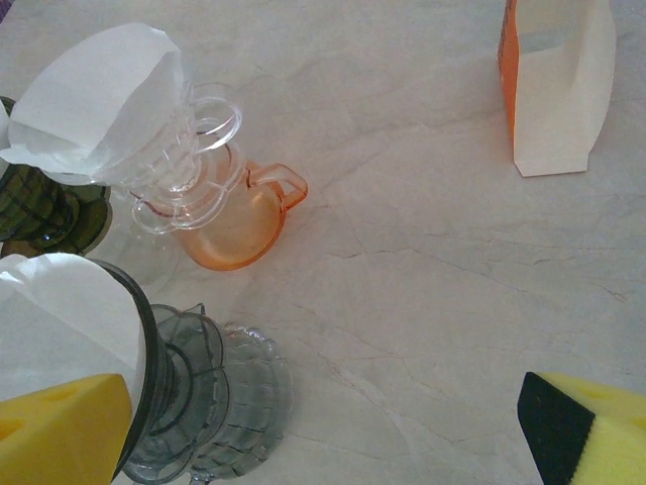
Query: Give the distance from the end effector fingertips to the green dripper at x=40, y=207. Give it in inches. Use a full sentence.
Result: The green dripper at x=40, y=207 sits 10.8 in from the gripper's fingertips.
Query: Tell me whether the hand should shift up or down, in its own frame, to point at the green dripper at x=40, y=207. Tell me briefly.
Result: The gripper should go down.
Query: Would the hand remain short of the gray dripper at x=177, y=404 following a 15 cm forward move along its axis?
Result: No
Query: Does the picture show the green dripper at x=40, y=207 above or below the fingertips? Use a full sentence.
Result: In the picture, the green dripper at x=40, y=207 is above the fingertips.
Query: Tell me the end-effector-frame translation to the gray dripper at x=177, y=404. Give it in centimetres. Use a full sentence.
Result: Move the gripper 7.3 cm left, 8.7 cm down and 7.4 cm forward.
